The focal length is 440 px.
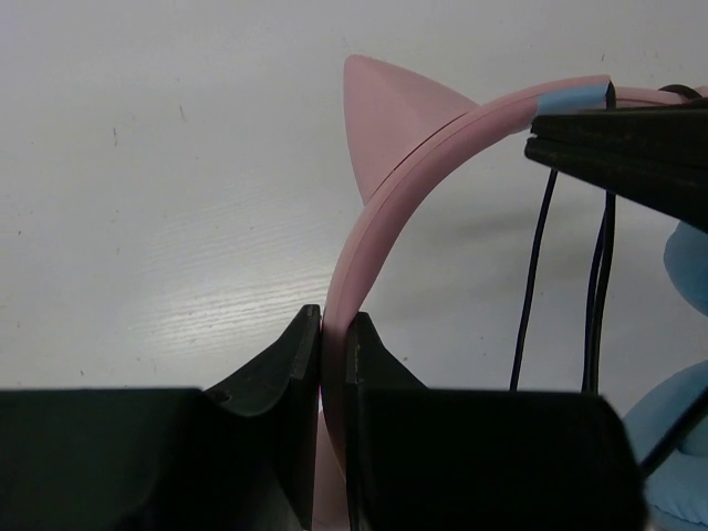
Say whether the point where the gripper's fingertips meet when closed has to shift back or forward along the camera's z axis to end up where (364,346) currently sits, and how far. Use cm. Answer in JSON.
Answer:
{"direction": "back", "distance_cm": 4.3}

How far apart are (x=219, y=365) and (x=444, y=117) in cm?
30.6

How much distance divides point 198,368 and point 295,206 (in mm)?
163

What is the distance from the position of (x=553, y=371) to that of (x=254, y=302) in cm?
25.8

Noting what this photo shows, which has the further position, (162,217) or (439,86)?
(162,217)

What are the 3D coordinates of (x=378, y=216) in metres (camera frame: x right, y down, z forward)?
(0.007, -0.015, 0.125)

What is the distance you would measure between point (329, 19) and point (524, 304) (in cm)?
30.8

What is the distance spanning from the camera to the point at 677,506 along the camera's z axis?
5.10 inches

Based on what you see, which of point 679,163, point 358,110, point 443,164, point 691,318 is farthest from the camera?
point 691,318

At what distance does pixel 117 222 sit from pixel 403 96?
33.3cm

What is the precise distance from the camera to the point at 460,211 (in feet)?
1.226

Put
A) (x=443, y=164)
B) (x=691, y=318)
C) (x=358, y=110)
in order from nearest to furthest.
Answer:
(x=443, y=164) → (x=358, y=110) → (x=691, y=318)

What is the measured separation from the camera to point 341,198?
0.378 m

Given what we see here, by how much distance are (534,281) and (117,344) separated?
36.2cm

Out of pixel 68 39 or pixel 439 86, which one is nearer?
pixel 439 86

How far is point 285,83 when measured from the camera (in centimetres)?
38.9

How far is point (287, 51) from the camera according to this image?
0.391 meters

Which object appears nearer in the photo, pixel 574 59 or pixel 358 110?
pixel 358 110

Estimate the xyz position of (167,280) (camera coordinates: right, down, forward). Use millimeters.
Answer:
(-162, 9, 377)

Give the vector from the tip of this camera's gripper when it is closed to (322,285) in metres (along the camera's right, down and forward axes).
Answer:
(-0.021, -0.003, 0.223)

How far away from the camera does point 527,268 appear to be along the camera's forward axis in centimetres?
36.8

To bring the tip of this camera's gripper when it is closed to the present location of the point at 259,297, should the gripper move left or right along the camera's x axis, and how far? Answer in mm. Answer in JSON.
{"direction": "left", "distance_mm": 75}

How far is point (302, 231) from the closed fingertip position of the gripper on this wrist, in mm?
236

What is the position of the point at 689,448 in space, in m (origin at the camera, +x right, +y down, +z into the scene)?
(0.105, 0.056, 0.135)

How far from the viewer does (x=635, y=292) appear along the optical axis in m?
0.363

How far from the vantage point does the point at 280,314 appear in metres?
0.372

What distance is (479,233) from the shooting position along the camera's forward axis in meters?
0.372
